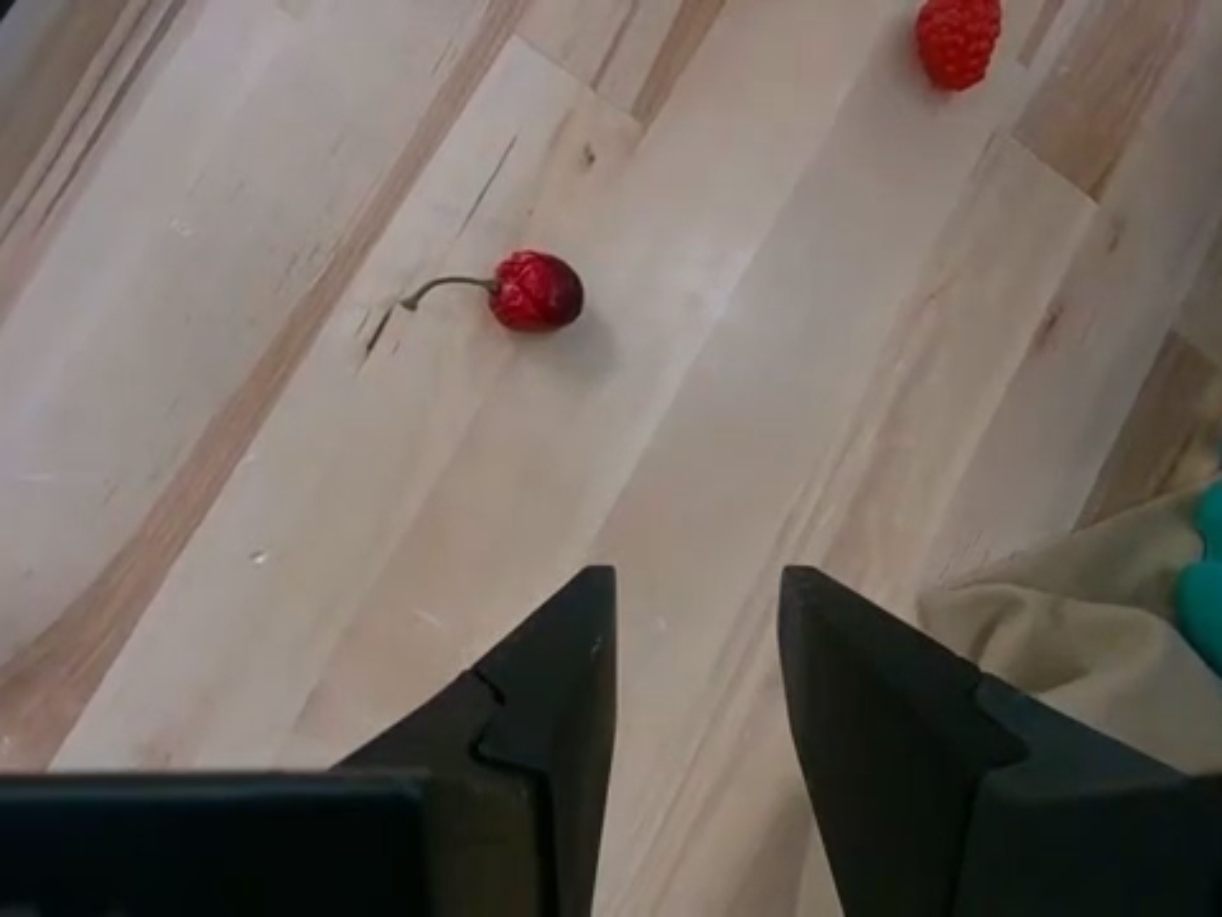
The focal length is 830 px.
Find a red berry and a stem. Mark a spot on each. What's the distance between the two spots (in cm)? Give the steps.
Red berry: at (955, 72), depth ≈ 23.9 cm
Stem: at (469, 281), depth ≈ 21.4 cm
Difference in the image plane ≈ 15.2 cm
Depth difference = 23.9 - 21.4 = 2.5 cm
Distance = √(difference in the image plane² + depth difference²) = √(15.2² + 2.5²) = 15.4 cm
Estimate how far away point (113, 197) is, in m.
0.19
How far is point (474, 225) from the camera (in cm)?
21.4
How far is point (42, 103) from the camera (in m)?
0.19
